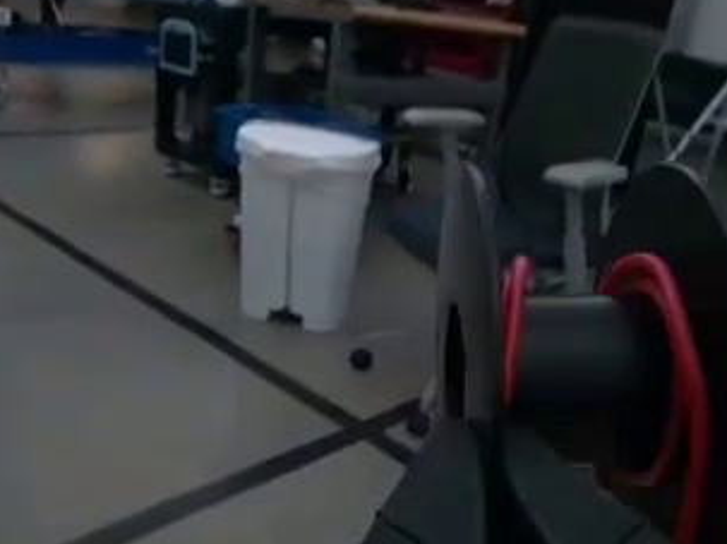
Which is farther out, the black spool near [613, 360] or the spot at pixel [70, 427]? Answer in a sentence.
It's the spot at pixel [70, 427].
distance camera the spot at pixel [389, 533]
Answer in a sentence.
It's roughly 0.07 m from the lens.
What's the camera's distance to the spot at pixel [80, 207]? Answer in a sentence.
I'd estimate 3.57 m.
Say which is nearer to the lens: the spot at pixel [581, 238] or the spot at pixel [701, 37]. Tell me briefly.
The spot at pixel [581, 238], by the look of it.
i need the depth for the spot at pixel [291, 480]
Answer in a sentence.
It's 1.80 m away.
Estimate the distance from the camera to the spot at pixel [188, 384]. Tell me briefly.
2.18 m from the camera.
